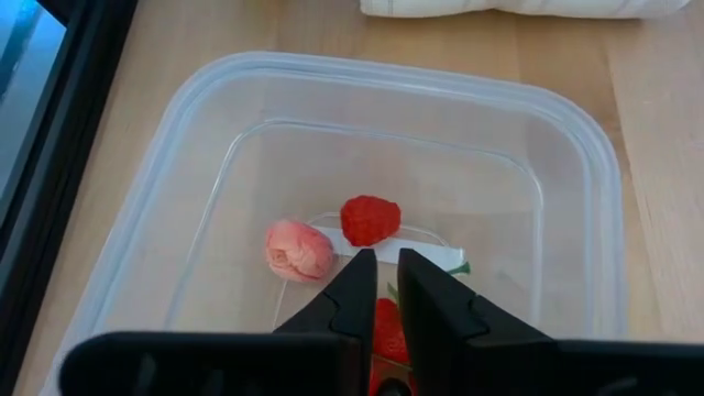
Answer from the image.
Tell me how far the end effector's fingertips are from the red berry. Roughly is fine.
Answer:
Looks like 5 cm.
